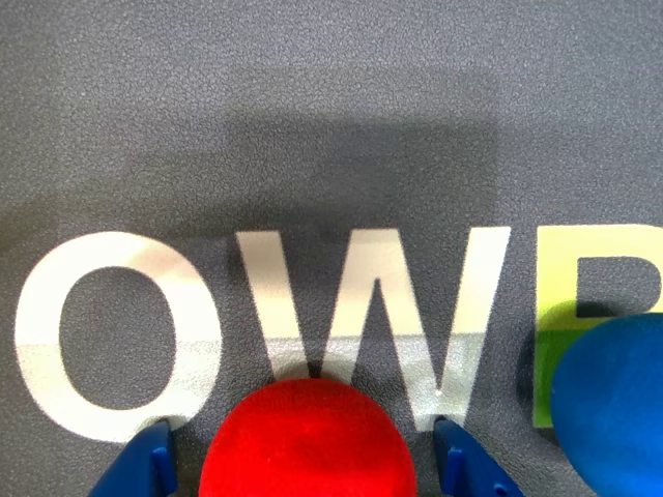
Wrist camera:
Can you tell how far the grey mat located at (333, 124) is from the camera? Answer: 65 millimeters
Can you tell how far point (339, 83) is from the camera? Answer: 65 millimeters
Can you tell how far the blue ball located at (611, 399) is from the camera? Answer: 50 millimeters
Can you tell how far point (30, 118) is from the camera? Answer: 64 millimeters
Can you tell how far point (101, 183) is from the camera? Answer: 65 millimeters
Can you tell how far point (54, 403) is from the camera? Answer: 67 millimeters
